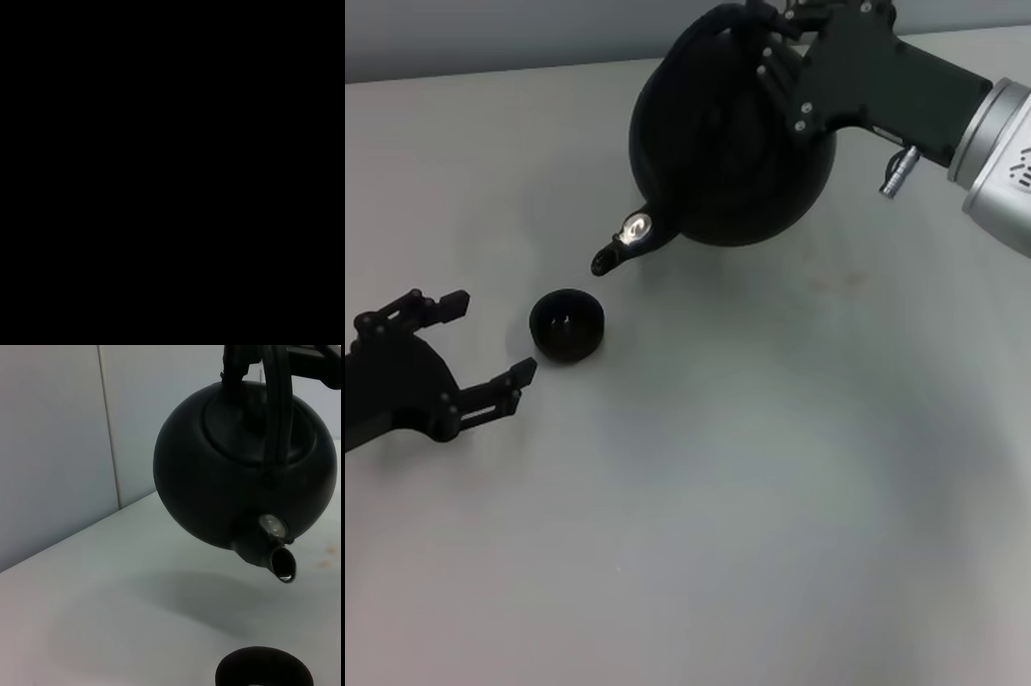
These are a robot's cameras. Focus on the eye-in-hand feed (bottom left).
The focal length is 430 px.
(1) Compute the norm of the vector from the handle at column 278, row 409 to pixel column 134, row 588.
Solution: Estimated: 0.219 m.
(2) Checking: how far is pixel column 273, row 597 from pixel column 15, row 535?
Solution: Around 0.264 m.
(3) Is the handle at column 278, row 409 nearer to the camera than pixel column 134, row 588, or the other way round?
Solution: I'd say the handle at column 278, row 409.
(4) delta depth pixel column 273, row 597 vs pixel column 255, row 437?
Solution: Around 0.110 m deeper.
(5) Pixel column 24, row 447: more than 0.2 m from the lens or not? (yes/no)
Solution: yes
